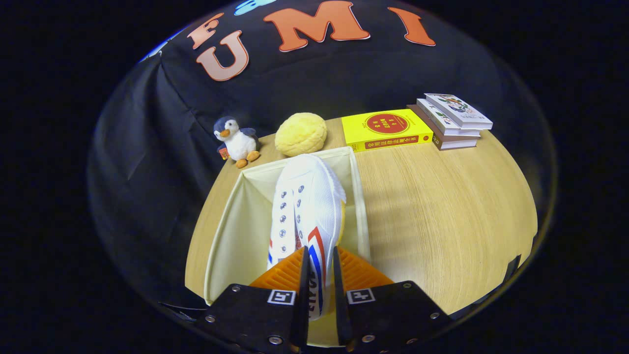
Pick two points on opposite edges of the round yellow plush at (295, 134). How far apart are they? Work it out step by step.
Physical size ≈ 16.0 cm
Edges: (274, 139), (327, 128)
Size in pixels = √((327 - 274)² + (139 - 128)²) = 54 px
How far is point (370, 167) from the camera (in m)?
0.396
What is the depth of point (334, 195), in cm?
15.6
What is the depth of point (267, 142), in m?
0.658
